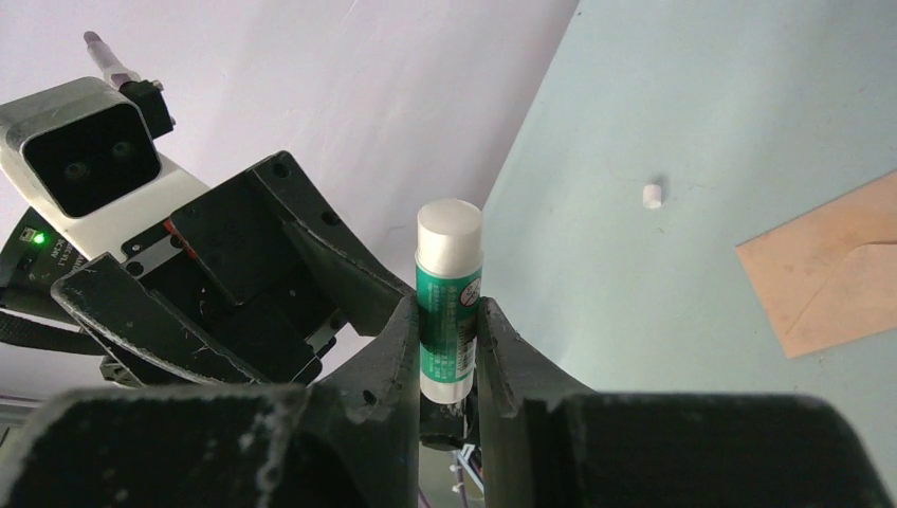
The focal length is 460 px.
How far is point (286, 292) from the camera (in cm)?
19.9
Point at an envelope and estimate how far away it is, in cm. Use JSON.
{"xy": [820, 264], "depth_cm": 37.1}
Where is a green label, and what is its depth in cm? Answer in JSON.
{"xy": [446, 295], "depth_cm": 12.0}
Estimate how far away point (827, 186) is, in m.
0.385
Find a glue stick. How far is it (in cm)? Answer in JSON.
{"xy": [450, 217], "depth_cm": 11.4}
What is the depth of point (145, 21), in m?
0.569
